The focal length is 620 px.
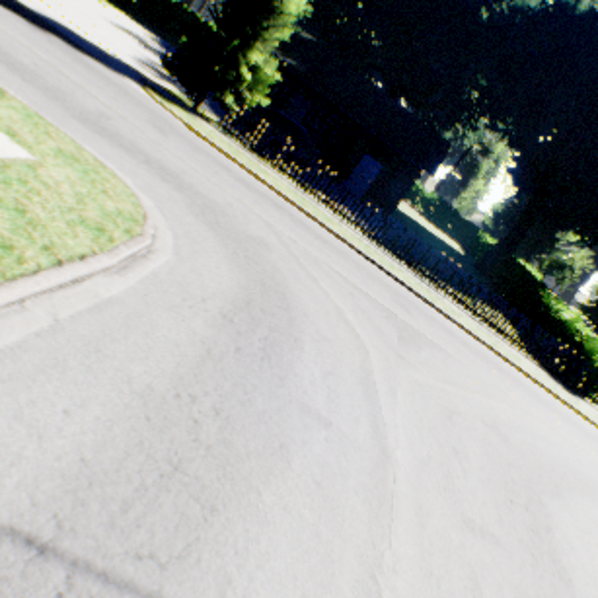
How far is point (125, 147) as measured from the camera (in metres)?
13.5

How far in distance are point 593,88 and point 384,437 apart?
36859mm

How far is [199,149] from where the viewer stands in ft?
60.1

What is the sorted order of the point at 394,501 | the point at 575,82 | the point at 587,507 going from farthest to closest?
1. the point at 575,82
2. the point at 587,507
3. the point at 394,501

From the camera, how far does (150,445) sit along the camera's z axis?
5567 mm

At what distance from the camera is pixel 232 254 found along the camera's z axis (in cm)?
1159

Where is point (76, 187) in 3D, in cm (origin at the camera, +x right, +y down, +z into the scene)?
(-311, -159, 948)

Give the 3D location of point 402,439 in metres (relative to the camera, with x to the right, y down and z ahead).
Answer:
(1.54, 2.05, 8.93)

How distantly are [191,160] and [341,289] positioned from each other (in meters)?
5.26

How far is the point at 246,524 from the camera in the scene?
17.6 ft

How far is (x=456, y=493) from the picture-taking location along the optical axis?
27.7 feet

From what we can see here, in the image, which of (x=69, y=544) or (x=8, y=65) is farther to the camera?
(x=8, y=65)

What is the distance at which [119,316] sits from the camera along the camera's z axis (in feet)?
23.7

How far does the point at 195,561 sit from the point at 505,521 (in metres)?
5.58

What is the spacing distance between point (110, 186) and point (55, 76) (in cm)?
606

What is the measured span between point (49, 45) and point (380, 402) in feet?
45.2

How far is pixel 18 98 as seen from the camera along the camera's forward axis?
1148 cm

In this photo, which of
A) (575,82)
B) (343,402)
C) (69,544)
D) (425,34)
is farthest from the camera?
(425,34)

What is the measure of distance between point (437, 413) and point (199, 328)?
4.87 m

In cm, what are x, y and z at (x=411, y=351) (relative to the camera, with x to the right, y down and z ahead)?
(254, 116, 1349)

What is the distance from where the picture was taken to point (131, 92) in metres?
19.1

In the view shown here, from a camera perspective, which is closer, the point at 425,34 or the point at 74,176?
the point at 74,176
